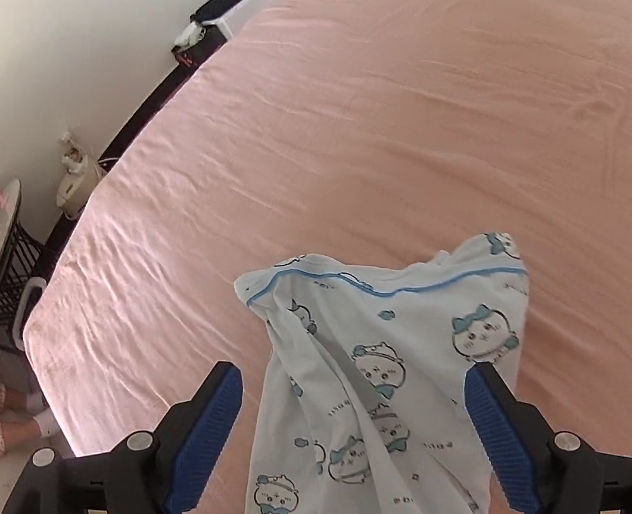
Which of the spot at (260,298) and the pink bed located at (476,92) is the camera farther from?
pink bed located at (476,92)
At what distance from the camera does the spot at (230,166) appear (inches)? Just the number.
18.1
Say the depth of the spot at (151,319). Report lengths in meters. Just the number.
0.405
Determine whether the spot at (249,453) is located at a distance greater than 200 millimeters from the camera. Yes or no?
yes
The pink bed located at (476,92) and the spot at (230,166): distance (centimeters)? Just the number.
31.6
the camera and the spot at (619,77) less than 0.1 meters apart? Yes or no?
no
